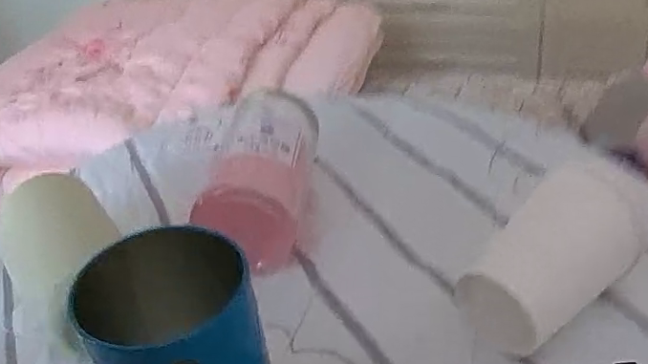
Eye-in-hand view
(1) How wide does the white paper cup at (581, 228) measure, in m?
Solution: 0.06 metres
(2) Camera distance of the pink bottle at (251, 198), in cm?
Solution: 32 centimetres
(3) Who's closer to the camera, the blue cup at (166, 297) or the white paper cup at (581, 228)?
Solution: The blue cup
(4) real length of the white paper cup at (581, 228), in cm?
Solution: 11 centimetres
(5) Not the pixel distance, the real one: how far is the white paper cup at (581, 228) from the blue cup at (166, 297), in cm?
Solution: 19 centimetres
